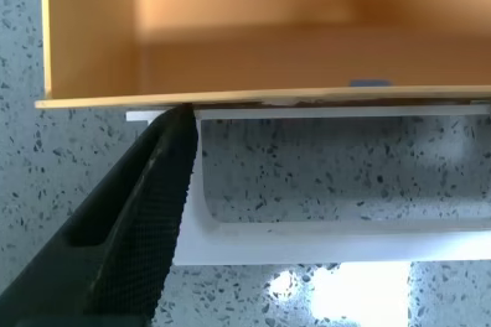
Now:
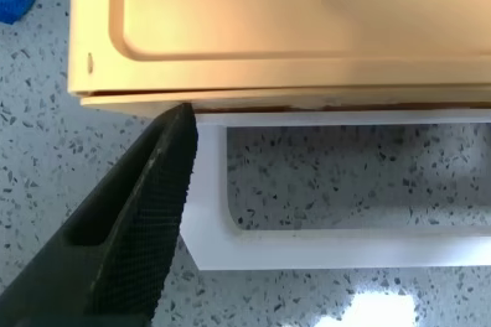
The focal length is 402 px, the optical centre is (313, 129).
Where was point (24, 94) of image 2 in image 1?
out of view
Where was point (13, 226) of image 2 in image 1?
out of view
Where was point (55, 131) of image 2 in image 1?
[22, 30]
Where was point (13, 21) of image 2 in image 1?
out of view
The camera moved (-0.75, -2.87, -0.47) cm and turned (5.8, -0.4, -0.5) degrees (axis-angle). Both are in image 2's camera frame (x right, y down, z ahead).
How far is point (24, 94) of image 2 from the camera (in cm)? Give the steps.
Match in image 1: out of view, so can't triangulate
Depth ≈ 19.0 cm
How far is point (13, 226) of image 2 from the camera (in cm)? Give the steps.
Match in image 1: out of view, so can't triangulate
Depth ≈ 18.6 cm
